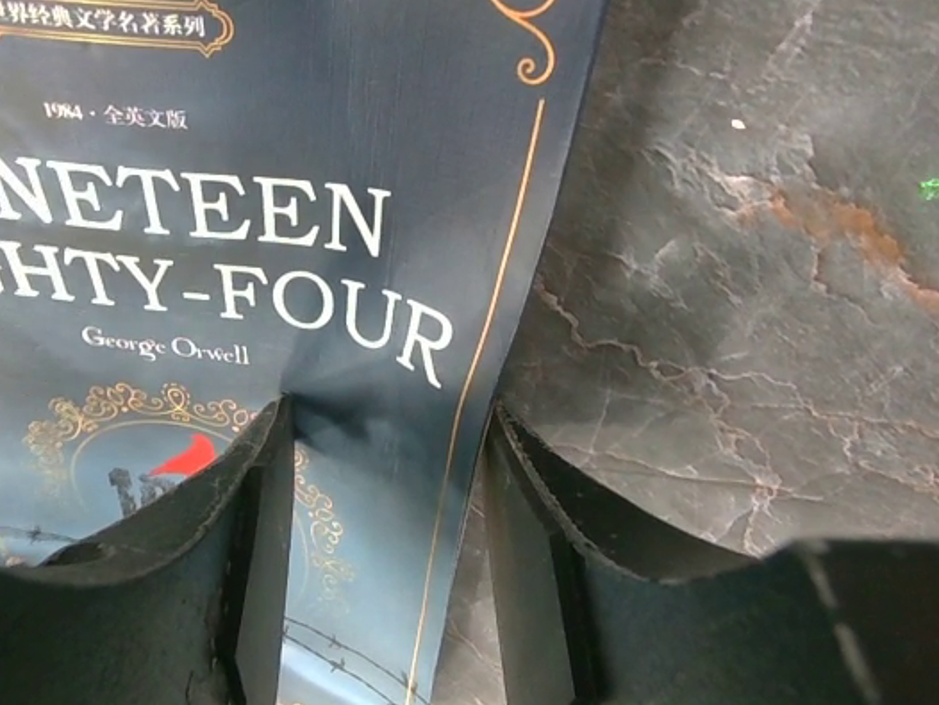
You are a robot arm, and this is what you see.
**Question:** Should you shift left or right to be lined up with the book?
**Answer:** left

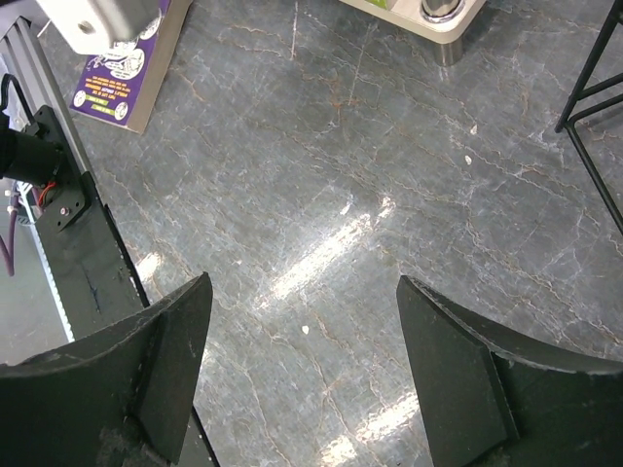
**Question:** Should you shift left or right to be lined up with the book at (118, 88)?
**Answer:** left

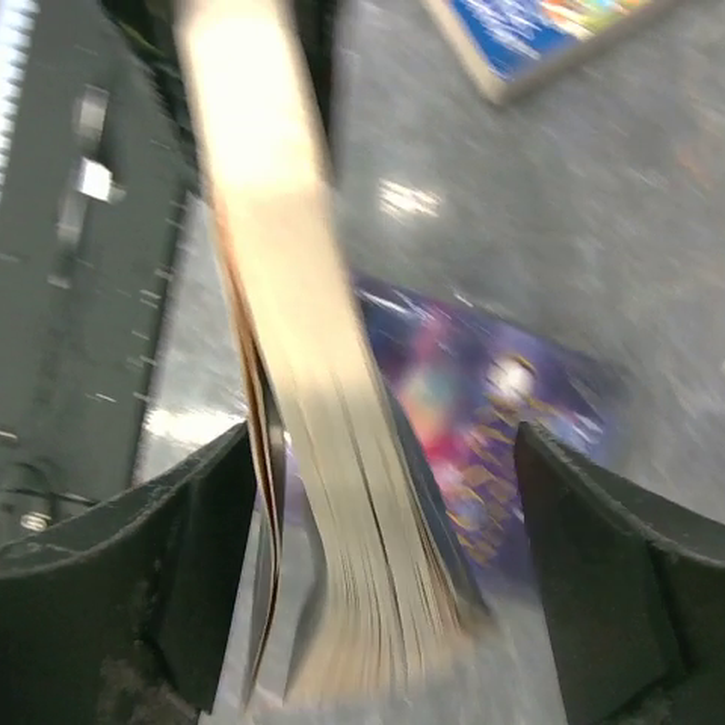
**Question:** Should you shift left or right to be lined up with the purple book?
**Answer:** right

